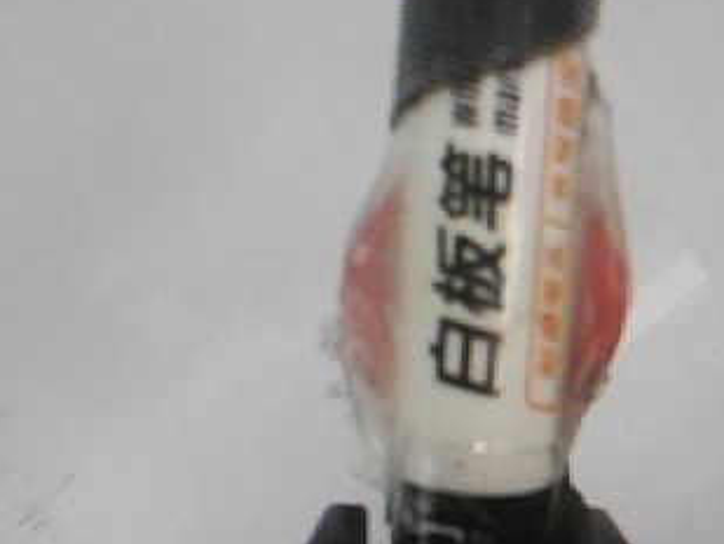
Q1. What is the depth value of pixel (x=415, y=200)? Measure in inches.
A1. I'd estimate 4.1 inches.

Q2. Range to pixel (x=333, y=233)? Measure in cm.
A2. Somewhere near 29.6 centimeters.

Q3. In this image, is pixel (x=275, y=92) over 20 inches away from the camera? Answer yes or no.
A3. No.

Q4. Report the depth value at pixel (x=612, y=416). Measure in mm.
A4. That's 339 millimeters.

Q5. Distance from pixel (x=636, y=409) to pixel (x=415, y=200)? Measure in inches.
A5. Estimated: 10.0 inches.

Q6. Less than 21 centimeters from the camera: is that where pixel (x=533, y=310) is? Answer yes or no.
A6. Yes.

